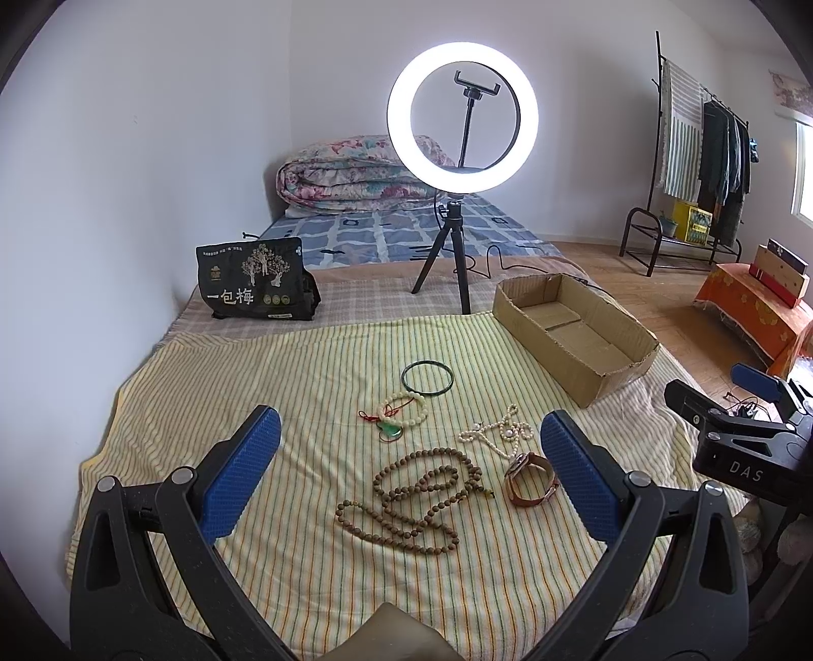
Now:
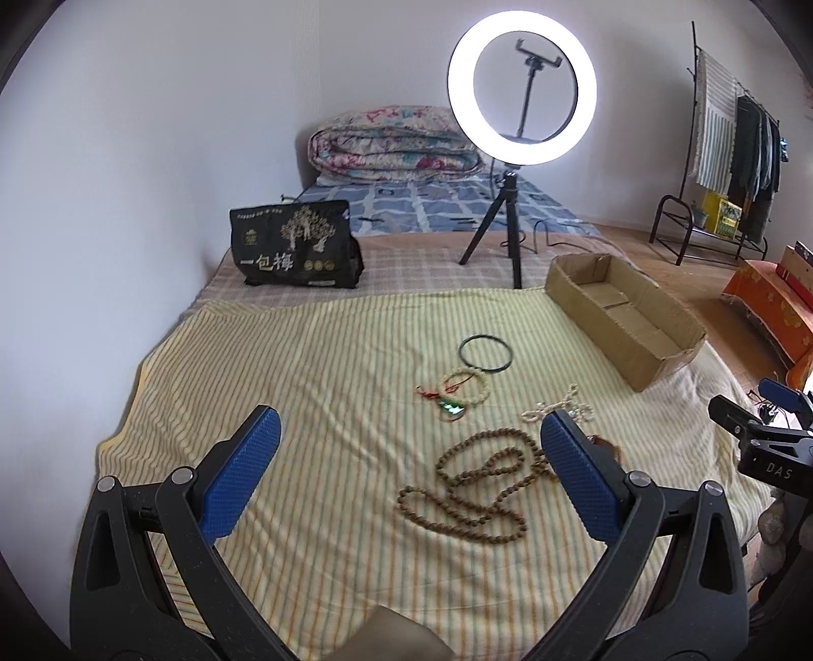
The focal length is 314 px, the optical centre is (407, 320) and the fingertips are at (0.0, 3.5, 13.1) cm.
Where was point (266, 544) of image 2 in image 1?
[223, 550]
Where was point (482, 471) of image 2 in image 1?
[415, 487]
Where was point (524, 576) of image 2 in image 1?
[456, 586]
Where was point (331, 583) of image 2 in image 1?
[278, 586]
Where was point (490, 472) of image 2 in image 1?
[423, 489]
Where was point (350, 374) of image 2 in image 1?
[300, 401]
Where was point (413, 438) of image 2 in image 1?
[353, 457]
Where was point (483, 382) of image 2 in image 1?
[422, 405]
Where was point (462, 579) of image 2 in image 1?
[395, 586]
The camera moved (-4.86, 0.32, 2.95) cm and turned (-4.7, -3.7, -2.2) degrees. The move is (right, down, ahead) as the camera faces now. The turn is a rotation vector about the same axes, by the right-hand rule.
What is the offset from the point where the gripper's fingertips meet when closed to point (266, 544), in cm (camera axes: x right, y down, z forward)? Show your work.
Same point in image 1: (223, 550)
Lens distortion: too large to triangulate
Depth ≈ 20.1 cm
Right of the camera ≈ -12.4 cm
Down from the camera ≈ 19.6 cm
Offset = (right, down, depth) − fingertips = (-12.4, 19.6, 20.1) − (0.0, 3.5, 13.1) = (-12.4, 16.1, 7.0) cm
Between the fingers? no
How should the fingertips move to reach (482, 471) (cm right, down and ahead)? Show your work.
Same point in image 1: (415, 487)
Lens distortion: too large to triangulate
Depth ≈ 25.7 cm
Right of the camera ≈ 6.8 cm
Down from the camera ≈ 13.7 cm
Offset = (right, down, depth) − fingertips = (6.8, 13.7, 25.7) − (0.0, 3.5, 13.1) = (6.8, 10.2, 12.6) cm
Between the fingers? no
